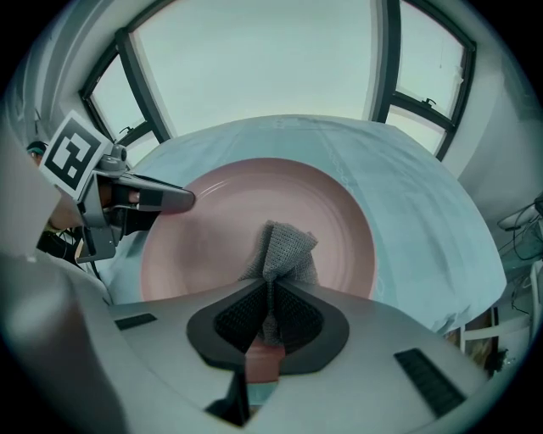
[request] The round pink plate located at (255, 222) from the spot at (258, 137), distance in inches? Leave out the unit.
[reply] 11.8
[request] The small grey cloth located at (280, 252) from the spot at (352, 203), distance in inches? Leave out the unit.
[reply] 3.8
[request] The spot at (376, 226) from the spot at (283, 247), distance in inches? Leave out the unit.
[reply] 5.2
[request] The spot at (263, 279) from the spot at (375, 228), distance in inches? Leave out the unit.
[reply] 6.0
